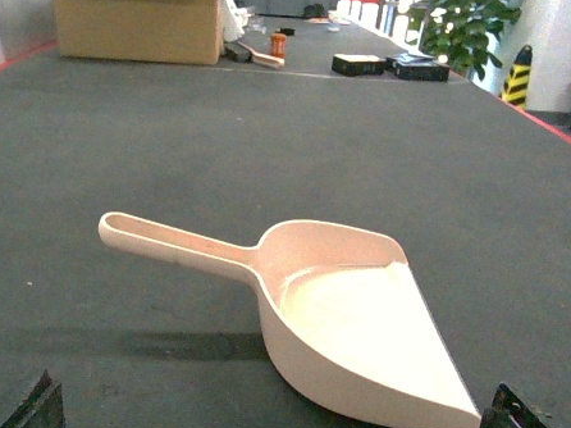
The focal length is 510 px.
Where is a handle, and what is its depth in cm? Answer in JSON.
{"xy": [126, 232], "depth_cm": 39.8}
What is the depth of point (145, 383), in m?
0.37
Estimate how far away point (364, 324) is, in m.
0.43
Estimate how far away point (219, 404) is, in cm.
35.5
